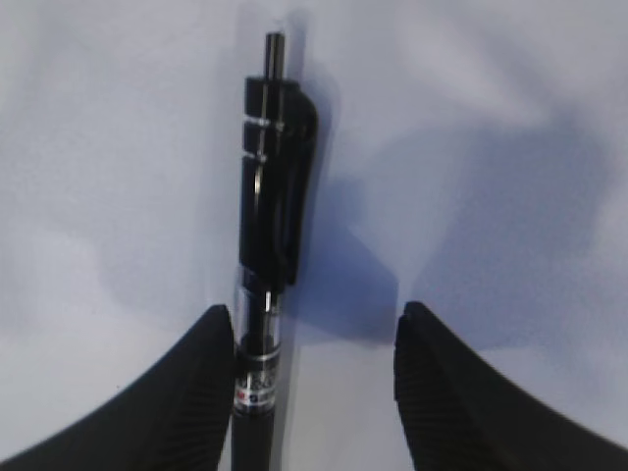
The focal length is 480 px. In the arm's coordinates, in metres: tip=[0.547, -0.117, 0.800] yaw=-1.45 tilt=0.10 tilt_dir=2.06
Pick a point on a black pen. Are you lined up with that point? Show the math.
Black pen: pixel (280, 122)
Where the gripper would land: (313, 304)
Error right in the picture ≈ -0.007 m
Error up in the picture ≈ 0.049 m
Picture right, in the arm's axes = (cos(yaw), sin(yaw)) = (cos(-1.45), sin(-1.45)) = (0.121, -0.993)
Picture up, in the arm's axes = (-sin(yaw), cos(yaw)) = (0.993, 0.121)
Move = error right × picture right + error up × picture up = -0.007 × (0.121, -0.993) + 0.049 × (0.993, 0.121) = (0.048, 0.013) m
Target = tip + move = (0.547, -0.117) + (0.048, 0.013) = (0.595, -0.104) m
Distance to move = √(0.048² + 0.013²) = 0.050 m
Lined up (within 0.02 m)? 0.050 ≥ 0.02, so no
